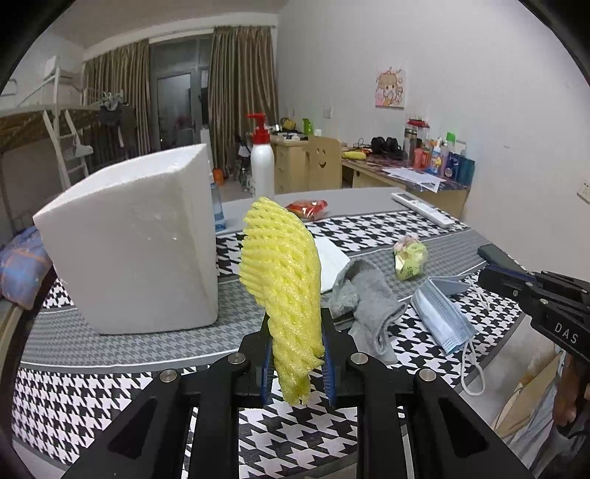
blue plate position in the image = not in the image
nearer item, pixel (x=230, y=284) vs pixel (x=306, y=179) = pixel (x=230, y=284)
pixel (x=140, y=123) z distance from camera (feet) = 8.0
